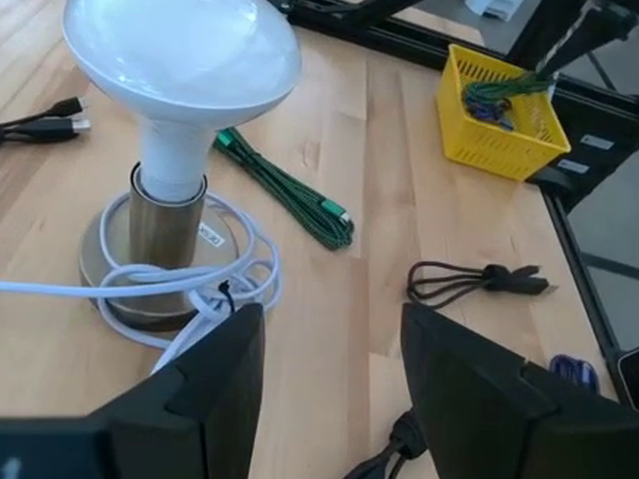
* **hand-frame displacement to the lamp:** 2.0in to the left, 2.6in up, 3.8in forward
* **end effector tip to the yellow basket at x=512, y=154 distance:** 16.5in
